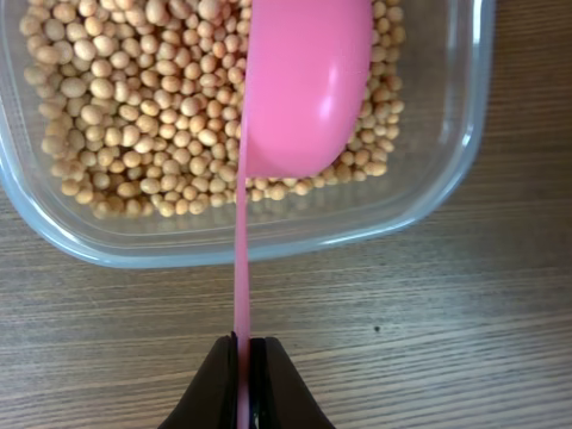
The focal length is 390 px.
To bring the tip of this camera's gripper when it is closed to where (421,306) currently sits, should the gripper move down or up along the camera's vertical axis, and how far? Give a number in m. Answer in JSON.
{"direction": "down", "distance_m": 0.022}

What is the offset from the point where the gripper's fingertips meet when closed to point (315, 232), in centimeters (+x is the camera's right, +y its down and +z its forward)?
(2.0, -2.8, 4.7)

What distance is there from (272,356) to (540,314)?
25.6 cm

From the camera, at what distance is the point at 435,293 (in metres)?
0.247

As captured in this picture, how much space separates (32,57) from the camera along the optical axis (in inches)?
4.54

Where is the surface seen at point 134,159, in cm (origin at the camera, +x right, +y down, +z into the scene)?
(-5.8, -2.1, 14.2)

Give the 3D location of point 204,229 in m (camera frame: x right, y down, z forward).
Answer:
(-0.030, 0.005, 0.140)

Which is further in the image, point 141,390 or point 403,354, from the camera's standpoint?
point 403,354

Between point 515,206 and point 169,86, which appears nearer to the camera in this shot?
point 169,86

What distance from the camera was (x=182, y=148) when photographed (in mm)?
150

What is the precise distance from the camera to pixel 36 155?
0.115 m

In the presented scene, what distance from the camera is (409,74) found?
0.525 ft

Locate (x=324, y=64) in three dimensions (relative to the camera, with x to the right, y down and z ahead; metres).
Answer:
(0.011, -0.042, 0.110)

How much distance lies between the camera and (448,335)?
0.259 m

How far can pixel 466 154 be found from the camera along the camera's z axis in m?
0.141

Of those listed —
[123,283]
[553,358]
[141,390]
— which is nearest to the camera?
[123,283]

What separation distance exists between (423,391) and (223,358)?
0.235 metres

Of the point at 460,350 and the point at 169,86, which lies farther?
the point at 460,350

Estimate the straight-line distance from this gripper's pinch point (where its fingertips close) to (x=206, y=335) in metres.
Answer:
0.137

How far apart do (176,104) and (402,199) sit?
93 millimetres

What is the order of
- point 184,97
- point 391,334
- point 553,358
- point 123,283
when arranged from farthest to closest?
point 553,358 > point 391,334 > point 123,283 > point 184,97

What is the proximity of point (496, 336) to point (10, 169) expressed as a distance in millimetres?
288

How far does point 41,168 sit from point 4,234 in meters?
0.094

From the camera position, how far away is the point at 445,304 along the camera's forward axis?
25.1 cm

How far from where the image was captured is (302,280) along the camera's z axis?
225mm

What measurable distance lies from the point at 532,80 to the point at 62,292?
0.907ft

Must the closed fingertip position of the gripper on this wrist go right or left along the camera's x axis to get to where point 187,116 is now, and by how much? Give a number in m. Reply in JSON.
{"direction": "left", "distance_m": 0.029}
